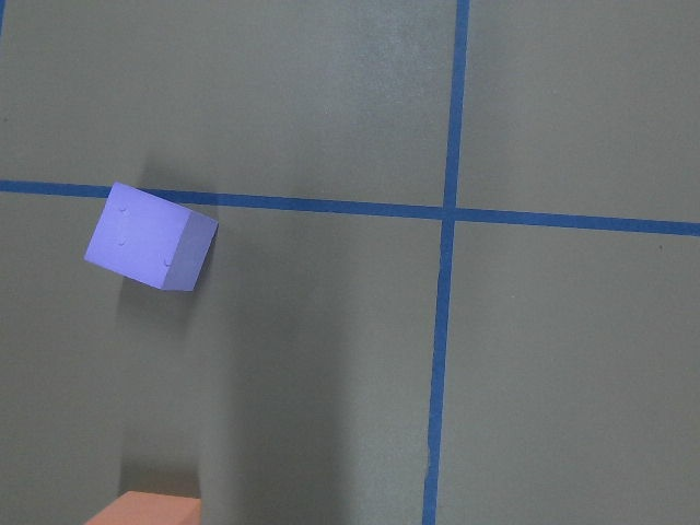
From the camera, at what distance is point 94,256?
0.357 meters

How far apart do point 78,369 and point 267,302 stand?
0.165 meters

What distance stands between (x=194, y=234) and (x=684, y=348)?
15.11 inches

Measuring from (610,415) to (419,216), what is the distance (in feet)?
0.698

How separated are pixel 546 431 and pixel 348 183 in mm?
249

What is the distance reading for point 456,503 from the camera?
0.389 metres

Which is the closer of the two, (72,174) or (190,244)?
(190,244)

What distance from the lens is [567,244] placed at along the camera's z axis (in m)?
0.398

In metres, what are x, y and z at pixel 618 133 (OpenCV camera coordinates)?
(0.214, -0.101, 0.402)

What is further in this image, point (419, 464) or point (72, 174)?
point (72, 174)

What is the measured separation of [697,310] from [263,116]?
37.7cm

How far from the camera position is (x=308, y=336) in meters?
0.404

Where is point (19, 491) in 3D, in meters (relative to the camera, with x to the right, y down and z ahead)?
(-0.269, 0.188, 0.407)

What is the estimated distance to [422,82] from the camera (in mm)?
414

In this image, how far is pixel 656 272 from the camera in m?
0.393

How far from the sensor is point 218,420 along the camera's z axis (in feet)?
1.322

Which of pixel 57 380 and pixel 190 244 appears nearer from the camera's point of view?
pixel 190 244

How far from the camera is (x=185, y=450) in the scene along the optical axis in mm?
403

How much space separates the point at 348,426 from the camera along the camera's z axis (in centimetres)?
39.7

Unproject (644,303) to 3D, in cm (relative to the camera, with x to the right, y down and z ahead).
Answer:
(22.9, 3.3, 39.2)

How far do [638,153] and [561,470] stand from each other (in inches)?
10.06
